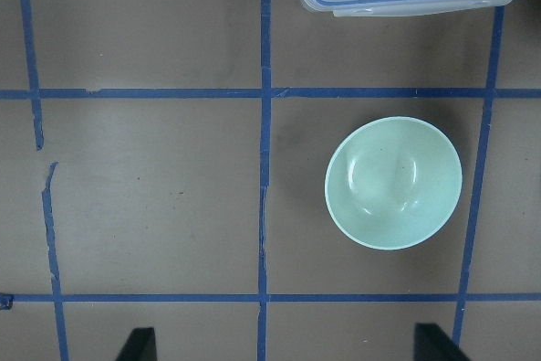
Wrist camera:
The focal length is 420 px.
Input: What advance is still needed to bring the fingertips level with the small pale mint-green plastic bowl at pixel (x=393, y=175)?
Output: approximately 30.8 cm
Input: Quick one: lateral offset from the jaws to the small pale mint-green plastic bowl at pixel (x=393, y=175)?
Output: right: 14.2 cm
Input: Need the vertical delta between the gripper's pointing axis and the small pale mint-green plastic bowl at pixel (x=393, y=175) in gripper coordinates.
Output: up: 3.1 cm
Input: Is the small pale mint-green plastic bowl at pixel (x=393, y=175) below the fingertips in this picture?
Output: no
